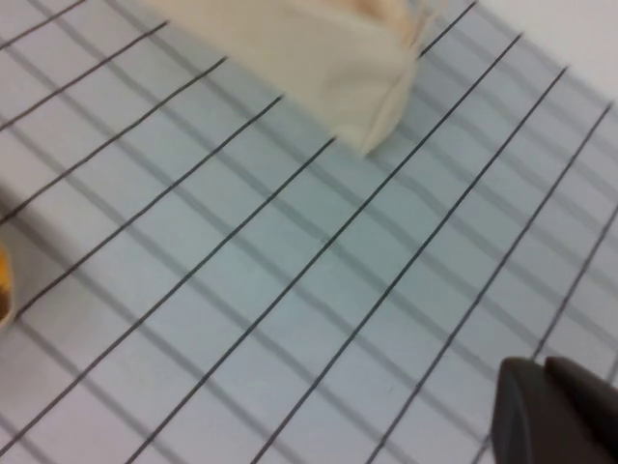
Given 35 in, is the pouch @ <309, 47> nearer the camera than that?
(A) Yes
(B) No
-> A
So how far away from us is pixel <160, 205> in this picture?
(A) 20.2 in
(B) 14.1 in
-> B
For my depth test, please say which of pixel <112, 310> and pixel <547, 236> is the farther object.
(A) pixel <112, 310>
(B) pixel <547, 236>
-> B
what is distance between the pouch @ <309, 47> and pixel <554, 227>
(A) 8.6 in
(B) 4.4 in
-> A
